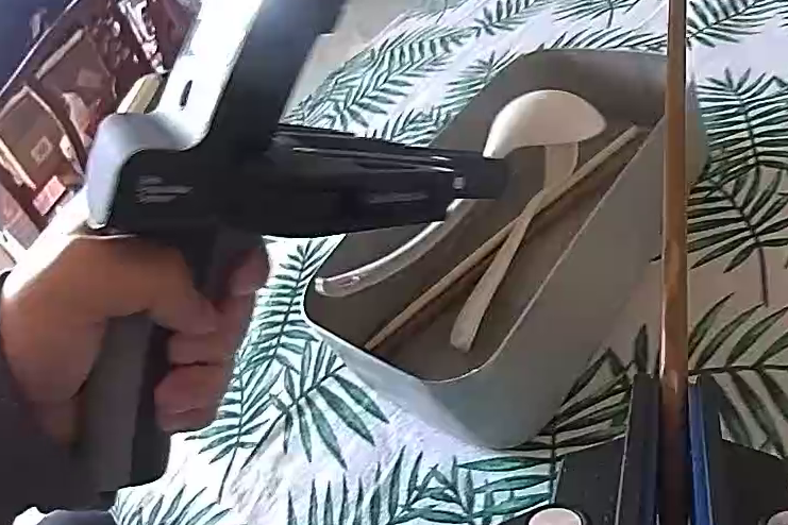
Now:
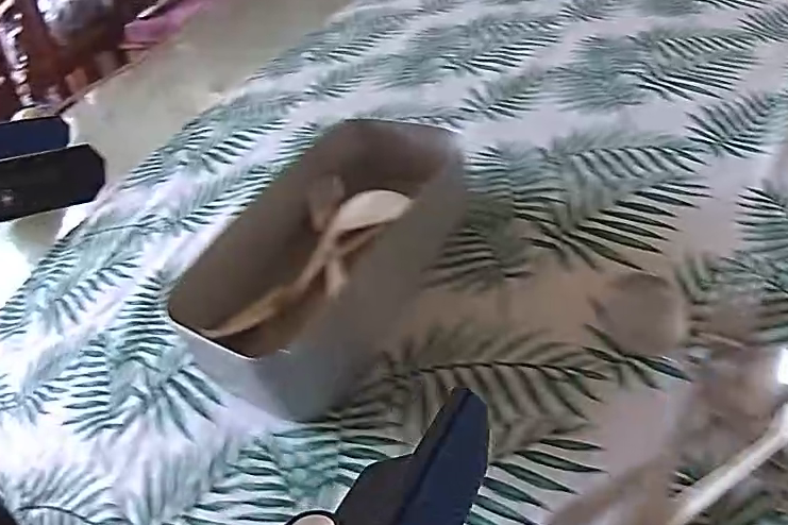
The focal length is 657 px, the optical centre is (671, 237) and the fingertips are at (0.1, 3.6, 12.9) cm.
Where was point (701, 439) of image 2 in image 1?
out of view
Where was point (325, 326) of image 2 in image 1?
[527, 316]
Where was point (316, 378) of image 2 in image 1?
[516, 389]
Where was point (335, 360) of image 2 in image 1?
[542, 364]
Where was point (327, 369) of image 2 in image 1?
[531, 376]
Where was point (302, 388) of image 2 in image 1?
[497, 403]
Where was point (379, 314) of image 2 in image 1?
[600, 297]
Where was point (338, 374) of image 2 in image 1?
[547, 384]
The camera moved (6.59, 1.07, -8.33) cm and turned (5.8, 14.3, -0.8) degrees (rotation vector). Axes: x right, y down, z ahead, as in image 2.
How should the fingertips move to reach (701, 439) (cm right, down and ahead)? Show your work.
Same point in image 1: out of view, so can't triangulate
Depth by eye ≈ 29.9 cm
Right of the camera ≈ 1.4 cm
Down from the camera ≈ 9.6 cm
Offset = (right, down, depth) - fingertips = (1.4, 9.6, 29.9) - (0.1, 3.6, 12.9) = (1.3, 6.0, 17.0) cm
Would the fingertips close on that exact spot? no
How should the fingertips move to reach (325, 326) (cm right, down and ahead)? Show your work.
Same point in image 1: (527, 316)
Lens distortion: too large to triangulate
Depth by eye ≈ 29.2 cm
Right of the camera ≈ -17.2 cm
Down from the camera ≈ 4.4 cm
Offset = (right, down, depth) - fingertips = (-17.2, 4.4, 29.2) - (0.1, 3.6, 12.9) = (-17.3, 0.8, 16.3) cm
Would the fingertips close on that exact spot? no
